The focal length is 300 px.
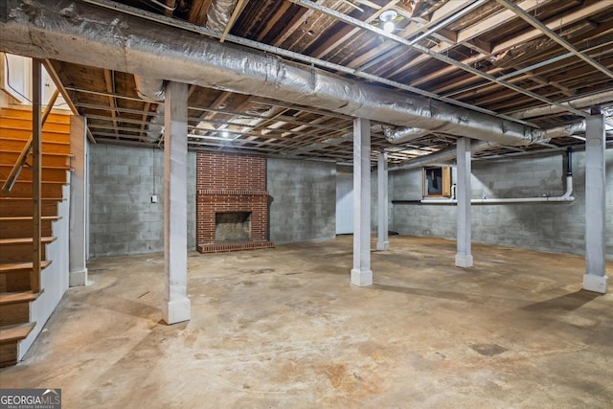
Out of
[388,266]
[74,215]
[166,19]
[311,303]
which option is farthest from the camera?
[388,266]

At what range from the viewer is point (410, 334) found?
2801 millimetres

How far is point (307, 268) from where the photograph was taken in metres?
5.52

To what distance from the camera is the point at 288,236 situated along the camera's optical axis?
888 cm

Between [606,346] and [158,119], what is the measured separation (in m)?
5.80

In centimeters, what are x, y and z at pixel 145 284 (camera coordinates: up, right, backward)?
(-118, -236, -439)

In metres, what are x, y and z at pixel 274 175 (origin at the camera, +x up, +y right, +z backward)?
(0.83, -0.93, -8.66)

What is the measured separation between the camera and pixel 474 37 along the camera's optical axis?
8.72 ft

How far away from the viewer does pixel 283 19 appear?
2.46 metres

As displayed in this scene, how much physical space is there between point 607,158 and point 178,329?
9.09 meters

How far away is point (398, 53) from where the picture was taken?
114 inches

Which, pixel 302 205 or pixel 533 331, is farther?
pixel 302 205

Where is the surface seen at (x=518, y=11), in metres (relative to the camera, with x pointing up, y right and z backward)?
(1.38, 1.51, -2.13)

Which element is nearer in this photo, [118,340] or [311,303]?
[118,340]

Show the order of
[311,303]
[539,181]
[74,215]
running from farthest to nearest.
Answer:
[539,181], [74,215], [311,303]

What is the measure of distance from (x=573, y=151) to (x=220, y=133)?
8108 millimetres

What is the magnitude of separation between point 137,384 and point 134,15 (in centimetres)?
263

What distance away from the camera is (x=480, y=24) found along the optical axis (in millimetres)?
2469

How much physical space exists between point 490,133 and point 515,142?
2.86 feet

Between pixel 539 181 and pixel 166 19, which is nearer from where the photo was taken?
pixel 166 19

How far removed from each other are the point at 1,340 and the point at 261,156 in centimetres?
663

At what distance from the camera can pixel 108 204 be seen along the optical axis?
21.7ft

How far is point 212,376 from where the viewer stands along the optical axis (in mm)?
2107
